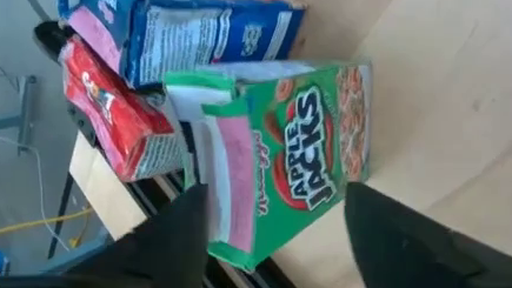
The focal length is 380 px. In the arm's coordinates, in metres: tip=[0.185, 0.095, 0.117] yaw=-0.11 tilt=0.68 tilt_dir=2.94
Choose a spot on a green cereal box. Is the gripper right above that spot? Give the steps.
Green cereal box: pixel (290, 94)
Going straight down, the gripper lands at: (412, 109)
Offset right in the image ~ -0.019 m
Offset up in the image ~ 0.022 m
Image right, in the arm's axes = (cos(yaw), sin(yaw)) = (cos(-0.11), sin(-0.11)) = (0.994, -0.110)
Image up, in the arm's axes = (-sin(yaw), cos(yaw)) = (0.110, 0.994)
Move = offset right * image right + offset up * image up = -0.019 * (0.994, -0.110) + 0.022 * (0.110, 0.994) = (-0.016, 0.024) m
Target = tip + move = (0.185, 0.095) + (-0.016, 0.024) = (0.169, 0.119) m
Length of the move = sqrt((-0.016)**2 + 0.024**2) = 0.029 m
Lined up (within 0.02 m)? 0.029 >= 0.02, so no
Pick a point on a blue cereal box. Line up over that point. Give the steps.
Blue cereal box: pixel (167, 15)
Going straight down, the gripper lands at: (412, 109)
Offset right in the image ~ -0.083 m
Offset up in the image ~ 0.050 m
Image right, in the arm's axes = (cos(yaw), sin(yaw)) = (cos(-0.11), sin(-0.11)) = (0.994, -0.110)
Image up, in the arm's axes = (-sin(yaw), cos(yaw)) = (0.110, 0.994)
Move = offset right * image right + offset up * image up = -0.083 * (0.994, -0.110) + 0.050 * (0.110, 0.994) = (-0.077, 0.059) m
Target = tip + move = (0.185, 0.095) + (-0.077, 0.059) = (0.108, 0.154) m
Length of the move = sqrt((-0.077)**2 + 0.059**2) = 0.097 m
Lined up already (within 0.02 m)? 0.097 >= 0.02, so no
